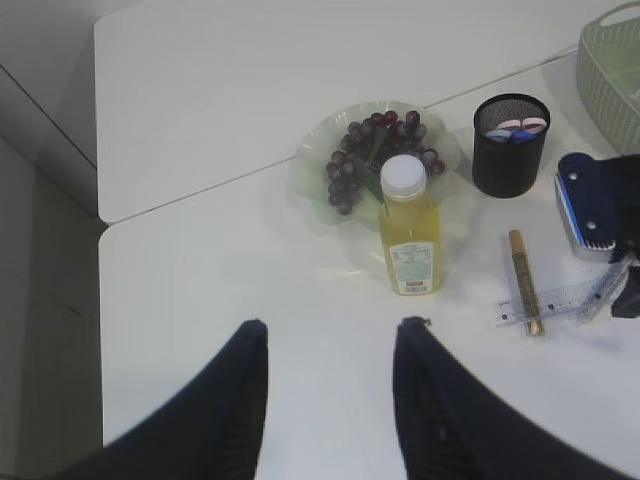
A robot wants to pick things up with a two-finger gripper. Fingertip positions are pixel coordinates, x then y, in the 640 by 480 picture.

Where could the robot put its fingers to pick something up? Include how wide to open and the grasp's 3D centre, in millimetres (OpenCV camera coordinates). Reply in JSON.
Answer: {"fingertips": [[363, 194], [449, 191]], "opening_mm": 78, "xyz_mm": [78, -29, 455]}

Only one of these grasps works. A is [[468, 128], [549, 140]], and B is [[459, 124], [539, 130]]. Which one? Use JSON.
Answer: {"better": "A", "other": "finger_hits_object"}

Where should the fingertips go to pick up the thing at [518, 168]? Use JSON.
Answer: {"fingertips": [[470, 126], [552, 131]]}

